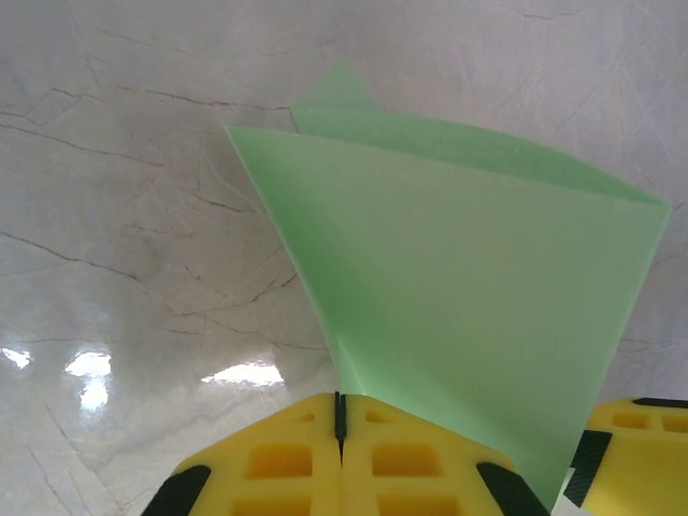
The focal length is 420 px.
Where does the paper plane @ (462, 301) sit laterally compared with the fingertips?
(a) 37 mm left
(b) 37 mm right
(b) 37 mm right
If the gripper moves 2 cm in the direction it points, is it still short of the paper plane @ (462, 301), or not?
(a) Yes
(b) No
(a) Yes
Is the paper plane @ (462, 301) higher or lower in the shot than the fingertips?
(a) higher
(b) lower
(a) higher
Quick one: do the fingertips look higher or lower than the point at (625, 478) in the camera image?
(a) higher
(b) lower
(a) higher
